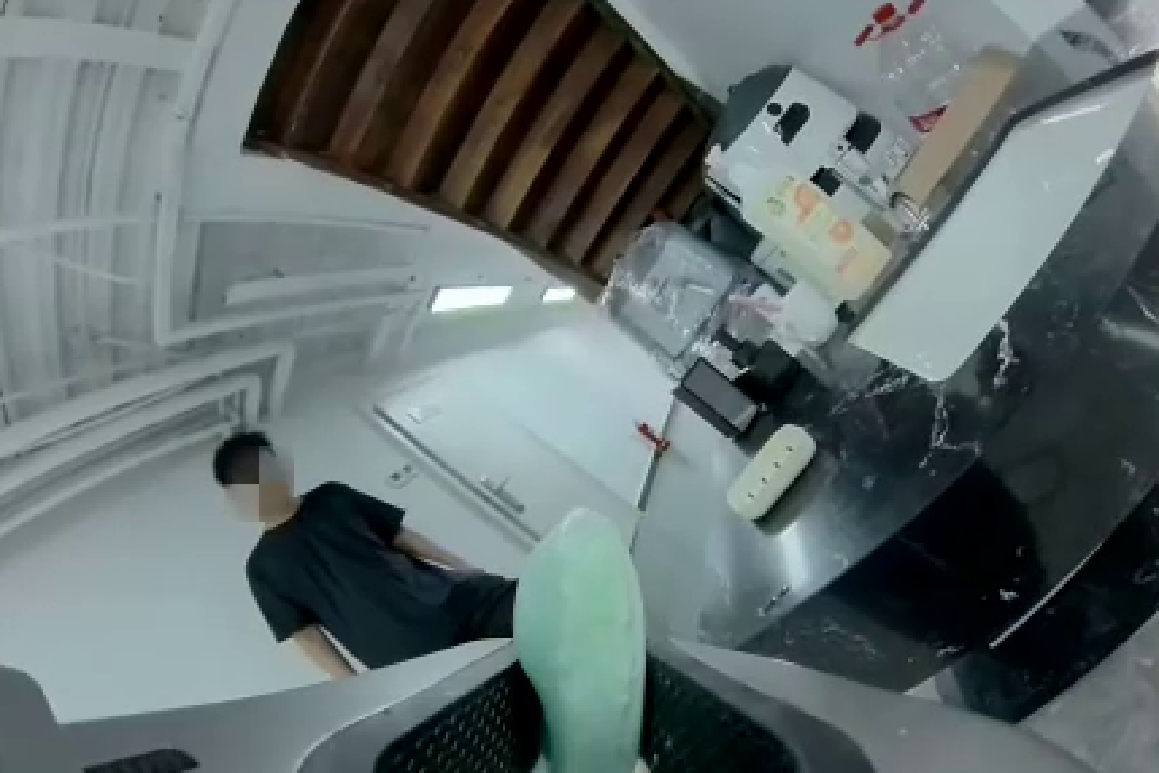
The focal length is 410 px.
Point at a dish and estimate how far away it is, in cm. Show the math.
Location: (782, 466)
Edges: (734, 513), (806, 433)
Apparent span = sqrt((806 - 734)**2 + (513 - 433)**2) = 108 px
Physical span ~ 10.6 cm
Depth = focal length * physical span / apparent span = 410 * 10.6 / 108 = 40.2 cm
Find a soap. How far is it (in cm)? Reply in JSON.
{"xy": [584, 663], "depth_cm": 8.5}
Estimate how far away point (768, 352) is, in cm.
56.2
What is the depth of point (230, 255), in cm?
128.1
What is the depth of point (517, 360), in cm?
366.6
